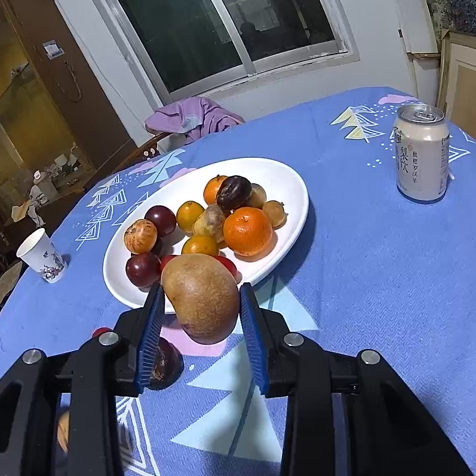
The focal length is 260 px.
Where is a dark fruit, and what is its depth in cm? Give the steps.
Position in the image: (142, 268)
Opposite edges: (143, 252), (143, 287)
Size in the image = 287 - 252 = 35 px
Actual size ~ 3.6 cm
Distance from the camera = focal length * actual size / size in the image = 260 * 3.6 / 35 = 26.7 cm
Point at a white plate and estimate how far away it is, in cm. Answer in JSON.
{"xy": [282, 184], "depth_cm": 30.3}
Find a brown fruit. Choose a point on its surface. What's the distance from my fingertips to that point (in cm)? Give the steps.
Where the fingertips would meet: at (204, 296), depth ~ 12.9 cm
Brown fruit: at (201, 291), depth ~ 10.7 cm
Forward = object depth - fingertip depth = 10.7 - 12.9 = -2.2 cm
Right of the fingertips ~ -0.1 cm
Down from the fingertips ~ -0.8 cm
Total distance = sqrt(forward**2 + right**2 + down**2) = sqrt((-2.2)**2 + (-0.1)**2 + (-0.8)**2) = 2.3 cm
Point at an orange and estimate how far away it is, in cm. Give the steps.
Position in the image: (246, 230)
Opposite edges: (226, 244), (268, 218)
Size in the image = sqrt((268 - 226)**2 + (244 - 218)**2) = 49 px
Actual size ~ 4.6 cm
Distance from the camera = focal length * actual size / size in the image = 260 * 4.6 / 49 = 24.4 cm
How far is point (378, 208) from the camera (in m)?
0.232
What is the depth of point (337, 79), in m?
1.040
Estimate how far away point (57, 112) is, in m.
1.042
